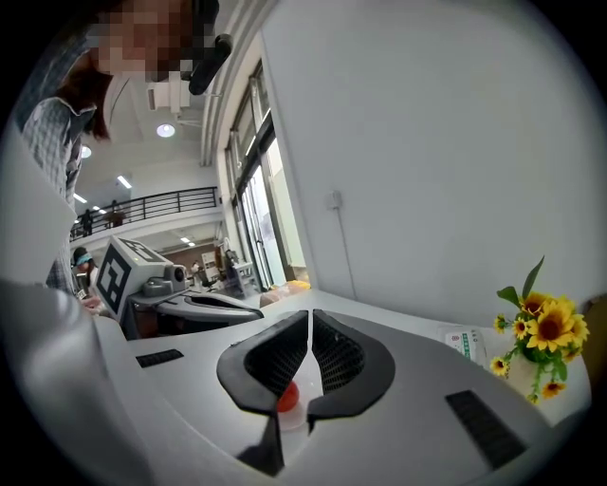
Question: Quick one: depth of the spot at pixel column 419, row 151? [mm] Reply in plain English.
Answer: Close to 368 mm.

Question: Is the spot at pixel column 301, row 215 more in the foreground than the spot at pixel column 416, row 213? Yes or no?
Answer: no

Question: Camera-to-spot at pixel column 219, row 191 range? [mm] Reply in plain English.
Answer: Close to 3898 mm.

